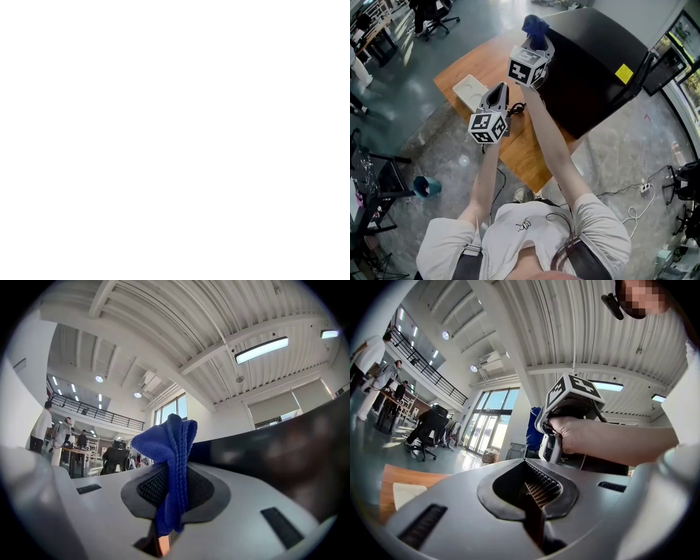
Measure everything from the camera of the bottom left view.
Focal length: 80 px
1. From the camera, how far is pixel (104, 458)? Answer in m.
1.46
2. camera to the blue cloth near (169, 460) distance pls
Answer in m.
0.08
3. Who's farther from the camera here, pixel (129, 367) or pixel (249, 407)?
pixel (129, 367)
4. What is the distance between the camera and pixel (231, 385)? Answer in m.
2.06
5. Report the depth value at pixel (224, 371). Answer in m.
1.67
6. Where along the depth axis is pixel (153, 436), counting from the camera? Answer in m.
0.09
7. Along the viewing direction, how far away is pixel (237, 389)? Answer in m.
2.20
